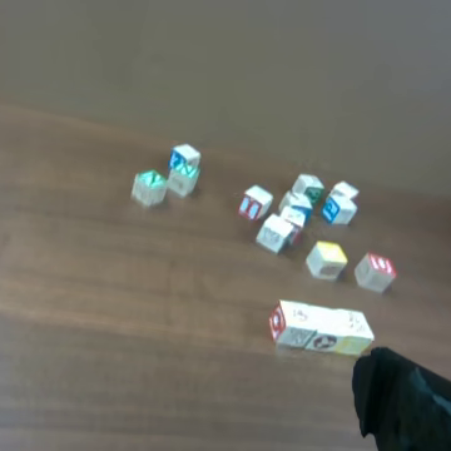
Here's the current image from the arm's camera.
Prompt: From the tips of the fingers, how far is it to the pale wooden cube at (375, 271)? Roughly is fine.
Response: 44 centimetres

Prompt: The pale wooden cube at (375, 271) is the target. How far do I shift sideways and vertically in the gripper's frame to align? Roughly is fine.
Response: right 23 centimetres; down 18 centimetres

